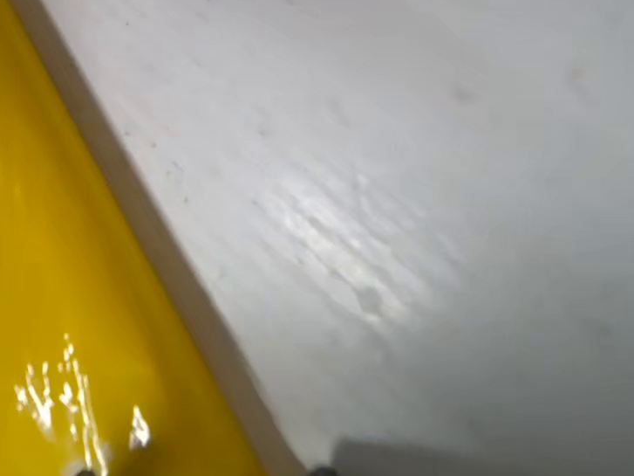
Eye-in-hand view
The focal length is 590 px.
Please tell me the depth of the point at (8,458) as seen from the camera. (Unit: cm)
10.5 centimeters
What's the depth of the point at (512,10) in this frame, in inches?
3.1 inches
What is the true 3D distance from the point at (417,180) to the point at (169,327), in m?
0.050 meters
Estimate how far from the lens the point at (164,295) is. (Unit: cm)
11.0 centimeters
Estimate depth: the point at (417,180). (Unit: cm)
8.7 centimeters
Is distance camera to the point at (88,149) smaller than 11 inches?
yes
